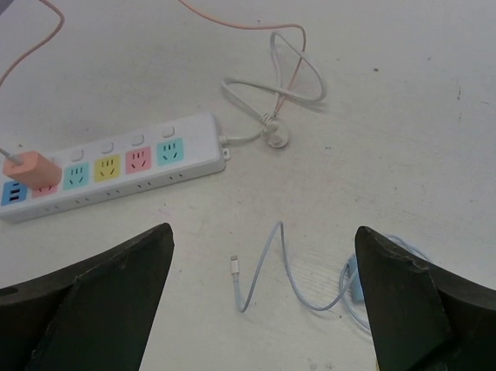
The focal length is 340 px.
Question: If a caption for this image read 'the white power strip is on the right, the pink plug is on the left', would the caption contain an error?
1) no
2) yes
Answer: 1

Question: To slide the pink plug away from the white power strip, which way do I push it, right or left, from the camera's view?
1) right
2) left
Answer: 2

